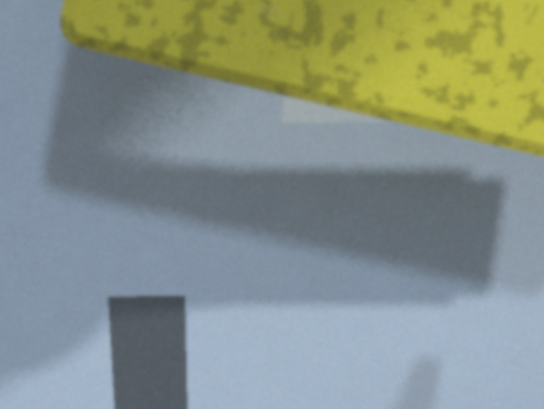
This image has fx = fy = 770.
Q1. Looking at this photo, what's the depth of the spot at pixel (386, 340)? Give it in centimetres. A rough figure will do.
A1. about 15cm

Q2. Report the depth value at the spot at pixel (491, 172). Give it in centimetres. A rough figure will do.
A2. about 13cm

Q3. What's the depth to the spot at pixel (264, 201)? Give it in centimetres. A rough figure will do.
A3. about 13cm

